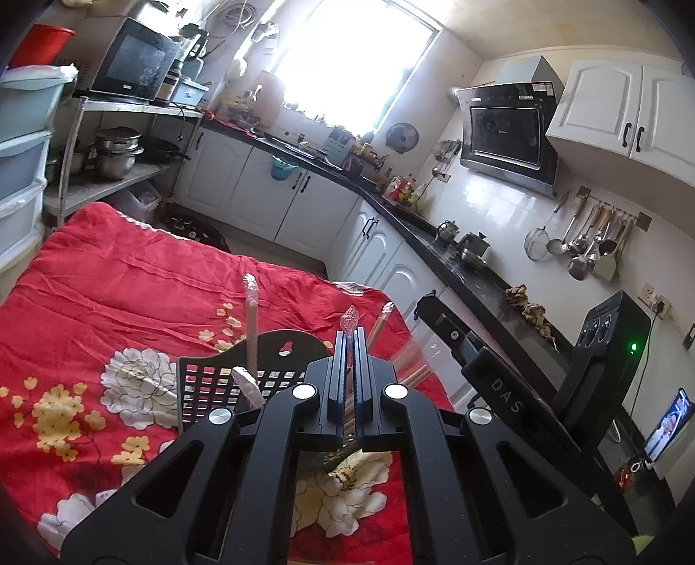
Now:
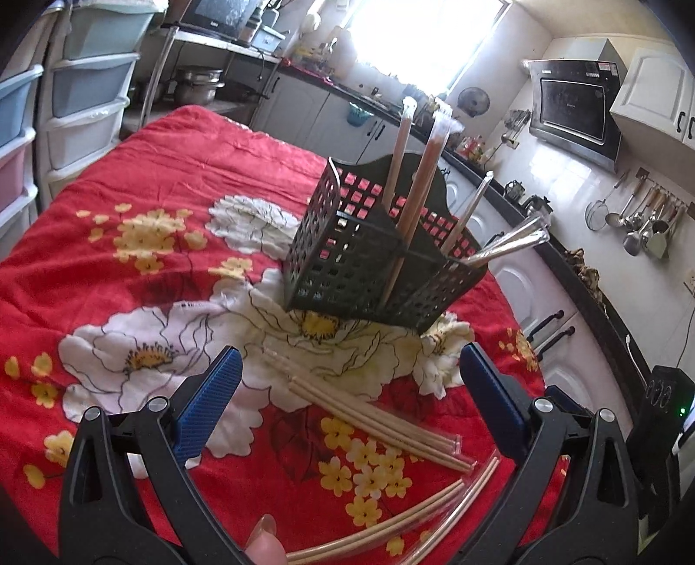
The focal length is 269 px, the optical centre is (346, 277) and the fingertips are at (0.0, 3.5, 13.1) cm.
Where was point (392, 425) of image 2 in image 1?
out of view
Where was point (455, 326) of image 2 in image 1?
[364, 456]
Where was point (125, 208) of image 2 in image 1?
[32, 384]
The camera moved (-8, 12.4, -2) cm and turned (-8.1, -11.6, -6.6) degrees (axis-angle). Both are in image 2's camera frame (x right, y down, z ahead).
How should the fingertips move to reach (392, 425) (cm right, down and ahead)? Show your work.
Same point in image 1: out of view, so can't triangulate
Depth ~ 19.4 cm
Right of the camera ~ 3.8 cm
Down from the camera ~ 12.2 cm
From the fingertips = (right, down, depth) - fingertips = (3.8, 12.2, 19.4) - (0.0, 3.5, 13.1) = (3.8, 8.7, 6.3) cm
Between the fingers? no
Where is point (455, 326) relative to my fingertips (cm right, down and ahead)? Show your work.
Same point in image 1: (364, 456)
Lens distortion: too large to triangulate
Depth ~ 32.8 cm
Right of the camera ~ 14.2 cm
Down from the camera ~ 6.4 cm
From the fingertips = (right, down, depth) - fingertips = (14.2, 6.4, 32.8) - (0.0, 3.5, 13.1) = (14.2, 2.9, 19.7) cm
Between the fingers? no
